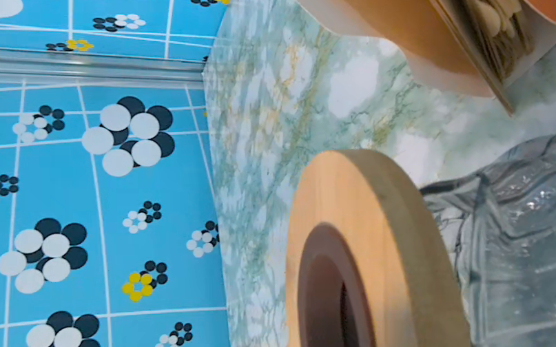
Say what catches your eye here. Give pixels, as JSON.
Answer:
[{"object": "wooden ring", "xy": [384, 229]}]

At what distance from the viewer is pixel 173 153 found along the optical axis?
952 millimetres

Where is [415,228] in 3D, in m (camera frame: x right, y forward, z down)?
(0.029, 0.092, 0.011)

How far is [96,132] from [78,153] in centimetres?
4.5

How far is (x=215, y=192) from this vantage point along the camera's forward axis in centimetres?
86.1

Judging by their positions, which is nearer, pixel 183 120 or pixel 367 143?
pixel 367 143

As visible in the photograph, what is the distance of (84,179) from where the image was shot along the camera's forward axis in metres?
0.902

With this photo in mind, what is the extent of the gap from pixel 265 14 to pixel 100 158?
19.53 inches

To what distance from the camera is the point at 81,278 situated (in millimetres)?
866

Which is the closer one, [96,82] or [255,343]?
[255,343]

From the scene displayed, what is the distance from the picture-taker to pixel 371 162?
0.107 metres

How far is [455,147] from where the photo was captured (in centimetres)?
23.2

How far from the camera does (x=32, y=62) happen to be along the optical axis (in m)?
0.897

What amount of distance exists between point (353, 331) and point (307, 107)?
0.316m

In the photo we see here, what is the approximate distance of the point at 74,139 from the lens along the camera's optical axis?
2.987ft

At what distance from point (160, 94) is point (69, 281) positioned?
345 mm

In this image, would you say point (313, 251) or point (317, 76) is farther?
point (317, 76)

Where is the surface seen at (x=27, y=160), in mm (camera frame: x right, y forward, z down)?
(-388, 885, -21)
